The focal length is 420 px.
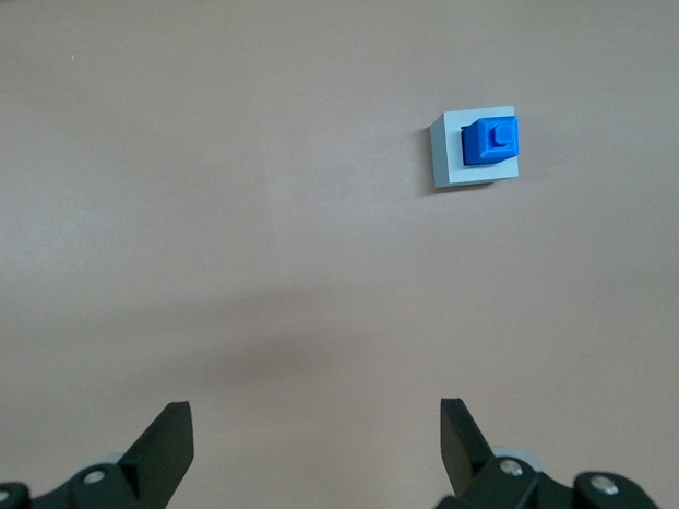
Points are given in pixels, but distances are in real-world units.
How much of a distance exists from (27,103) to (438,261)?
63.1cm

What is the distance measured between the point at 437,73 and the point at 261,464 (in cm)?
64.0

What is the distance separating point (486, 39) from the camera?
599 mm

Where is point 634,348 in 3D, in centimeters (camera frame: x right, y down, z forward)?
(45.7, 14.6, 63.8)

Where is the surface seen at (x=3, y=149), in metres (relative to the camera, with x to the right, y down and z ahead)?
(-0.479, -0.150, 0.602)

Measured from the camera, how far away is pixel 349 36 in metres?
0.596

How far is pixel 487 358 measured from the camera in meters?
0.636

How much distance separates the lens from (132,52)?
1.949 ft

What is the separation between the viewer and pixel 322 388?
636mm

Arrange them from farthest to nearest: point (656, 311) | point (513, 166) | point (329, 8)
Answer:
point (656, 311)
point (329, 8)
point (513, 166)

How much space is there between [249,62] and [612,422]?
77.5 centimetres

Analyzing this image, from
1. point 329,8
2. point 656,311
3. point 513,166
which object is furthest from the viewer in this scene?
point 656,311

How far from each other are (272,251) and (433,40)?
38.4cm

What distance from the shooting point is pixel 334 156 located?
609mm

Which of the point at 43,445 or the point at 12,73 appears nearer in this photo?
the point at 12,73

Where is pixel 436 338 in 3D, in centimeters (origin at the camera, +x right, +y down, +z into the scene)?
(14.6, 12.6, 63.2)

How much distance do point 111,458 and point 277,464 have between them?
0.823ft

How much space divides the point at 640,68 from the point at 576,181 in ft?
0.619

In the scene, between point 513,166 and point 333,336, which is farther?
point 333,336

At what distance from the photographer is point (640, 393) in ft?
2.111

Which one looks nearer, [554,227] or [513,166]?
[513,166]

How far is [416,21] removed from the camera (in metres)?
0.596

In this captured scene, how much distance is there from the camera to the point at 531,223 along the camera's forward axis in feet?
2.036
